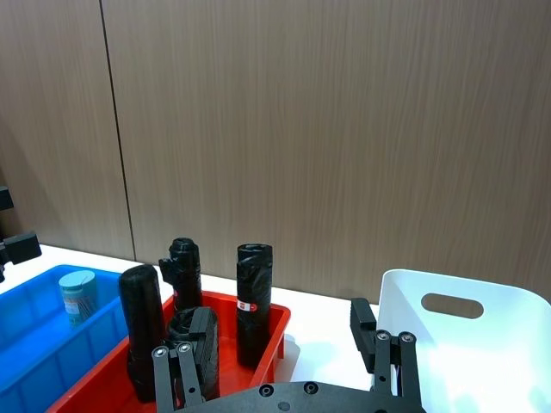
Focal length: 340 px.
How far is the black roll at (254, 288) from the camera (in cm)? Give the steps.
Physical span: about 16.2 cm
Edges: (254, 244), (254, 366)
Apparent span = 366 - 244 = 122 px
Depth = focal length * physical span / apparent span = 340 * 16.2 / 122 = 45.1 cm
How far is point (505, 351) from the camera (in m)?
0.447
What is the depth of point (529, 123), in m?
0.449
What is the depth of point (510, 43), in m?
0.430
